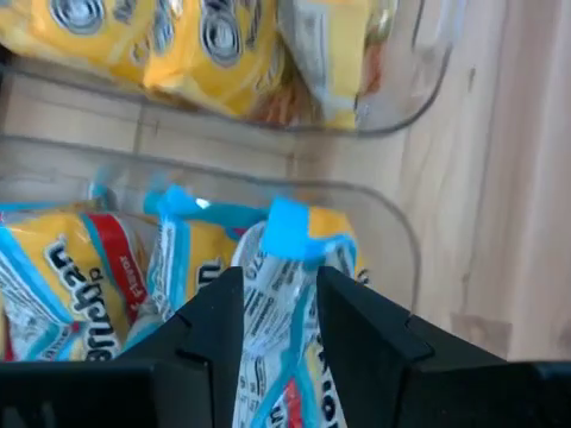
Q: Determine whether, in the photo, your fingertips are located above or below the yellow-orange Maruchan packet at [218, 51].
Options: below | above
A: below
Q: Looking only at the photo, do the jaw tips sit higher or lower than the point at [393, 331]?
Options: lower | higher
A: higher
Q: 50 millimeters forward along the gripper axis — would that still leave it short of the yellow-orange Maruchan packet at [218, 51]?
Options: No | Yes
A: Yes
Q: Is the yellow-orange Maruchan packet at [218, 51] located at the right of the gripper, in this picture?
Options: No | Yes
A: No
